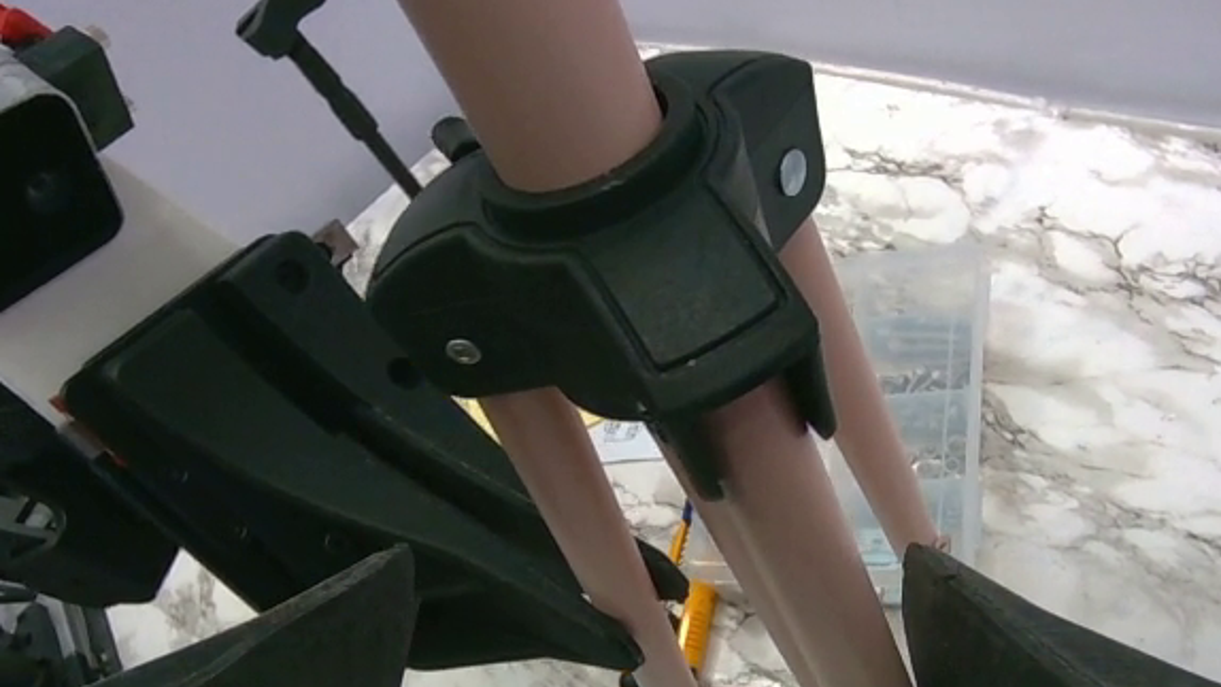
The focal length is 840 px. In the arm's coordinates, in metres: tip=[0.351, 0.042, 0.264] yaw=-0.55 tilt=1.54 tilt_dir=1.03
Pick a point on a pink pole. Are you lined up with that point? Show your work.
Pink pole: pixel (517, 20)
Going straight down, the gripper lands at: (654, 566)
Error right in the image ≈ 0.023 m (measured in the arm's xy plane; from this camera angle, the point appears left of the landing spot)
Error up in the image ≈ 0.013 m
Image right, in the arm's axes = (cos(yaw), sin(yaw)) = (cos(-0.55), sin(-0.55)) = (0.853, -0.523)
Image up, in the arm's axes = (-sin(yaw), cos(yaw)) = (0.523, 0.853)
Move = error right × image right + error up × image up = 0.023 × (0.853, -0.523) + 0.013 × (0.523, 0.853) = (0.026, -0.001) m
New position = tip + move = (0.351, 0.042) + (0.026, -0.001) = (0.377, 0.041) m
Length of the move = √(0.026² + (-0.001)²) = 0.026 m
Lined up (within 0.02 m)? 0.026 ≥ 0.02, so no
